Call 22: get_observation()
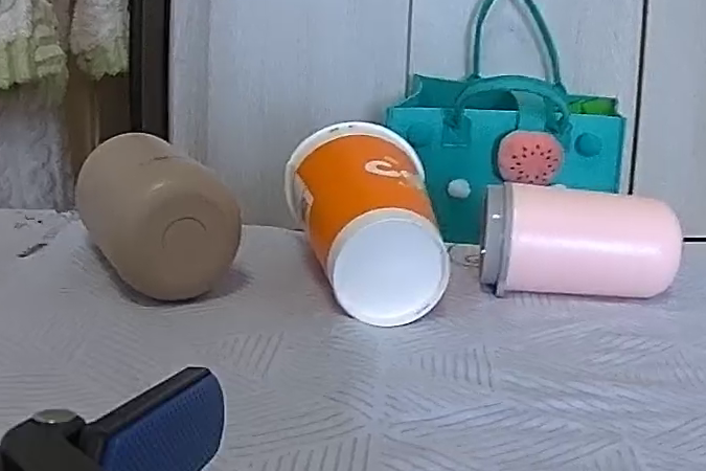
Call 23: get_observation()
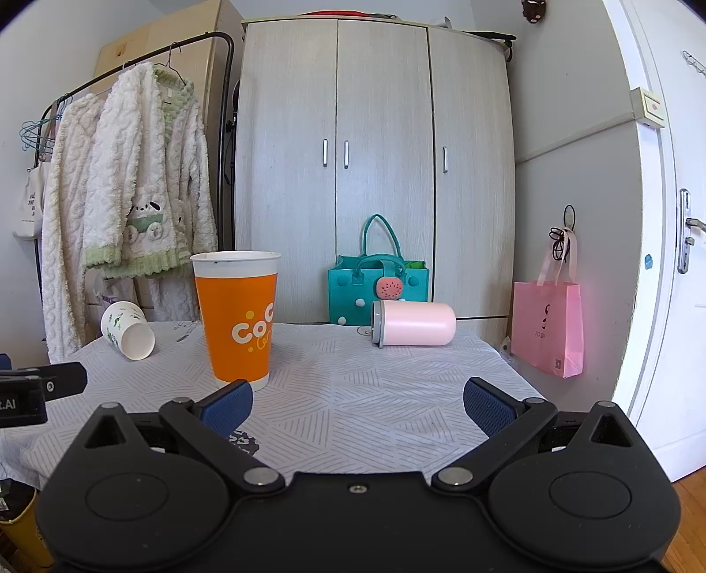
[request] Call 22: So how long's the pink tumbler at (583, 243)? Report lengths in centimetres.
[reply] 11.3
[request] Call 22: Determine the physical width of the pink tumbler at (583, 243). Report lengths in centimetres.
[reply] 6.0
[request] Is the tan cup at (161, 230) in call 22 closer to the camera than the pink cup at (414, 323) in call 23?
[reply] yes
